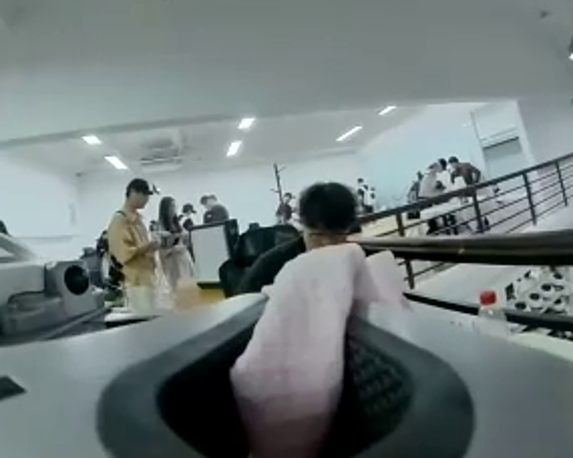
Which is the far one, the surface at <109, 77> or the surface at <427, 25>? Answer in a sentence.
The surface at <427, 25> sits farther back.
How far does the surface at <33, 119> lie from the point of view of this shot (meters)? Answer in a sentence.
It's roughly 2.03 metres from the lens.
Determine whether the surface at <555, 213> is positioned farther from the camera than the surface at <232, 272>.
Yes.
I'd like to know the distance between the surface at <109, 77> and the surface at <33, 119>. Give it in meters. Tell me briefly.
Around 0.77 metres, point to point.
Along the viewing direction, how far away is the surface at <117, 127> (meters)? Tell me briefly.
Looks like 2.28 metres.
